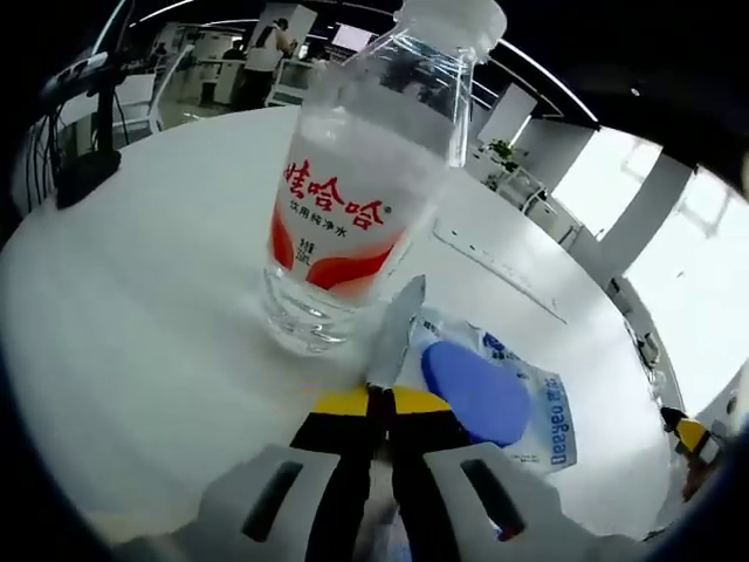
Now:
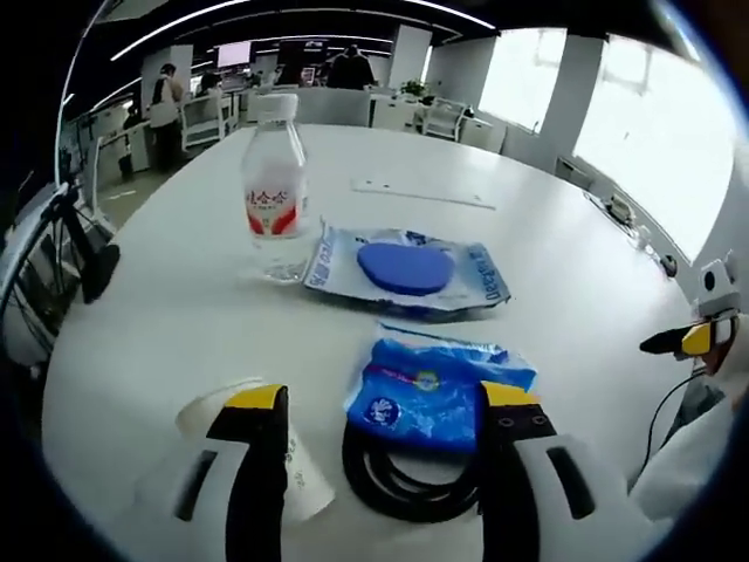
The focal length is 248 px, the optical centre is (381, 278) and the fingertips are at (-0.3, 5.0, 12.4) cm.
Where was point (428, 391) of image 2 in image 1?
out of view
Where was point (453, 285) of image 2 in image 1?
[525, 437]
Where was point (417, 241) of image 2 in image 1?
[493, 352]
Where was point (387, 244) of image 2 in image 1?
[463, 347]
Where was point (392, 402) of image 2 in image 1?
out of view
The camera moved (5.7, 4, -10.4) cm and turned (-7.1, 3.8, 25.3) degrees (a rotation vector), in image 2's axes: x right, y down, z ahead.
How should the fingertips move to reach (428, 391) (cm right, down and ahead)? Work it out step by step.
Same point in image 1: out of view, so can't triangulate
Depth by eye ≈ 15.4 cm
Right of the camera ≈ 3.2 cm
Down from the camera ≈ 7.7 cm
From the fingertips = (right, down, depth) − fingertips = (3.2, 7.7, 15.4) − (-0.3, 5.0, 12.4) = (3.5, 2.7, 3.0) cm
Between the fingers? no
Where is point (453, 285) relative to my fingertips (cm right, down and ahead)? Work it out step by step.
Same point in image 1: (525, 437)
Lens distortion: too large to triangulate
Depth by eye ≈ 26.1 cm
Right of the camera ≈ 7.8 cm
Down from the camera ≈ 0.8 cm
From the fingertips = (right, down, depth) − fingertips = (7.8, 0.8, 26.1) − (-0.3, 5.0, 12.4) = (8.1, -4.2, 13.7) cm
Between the fingers? no
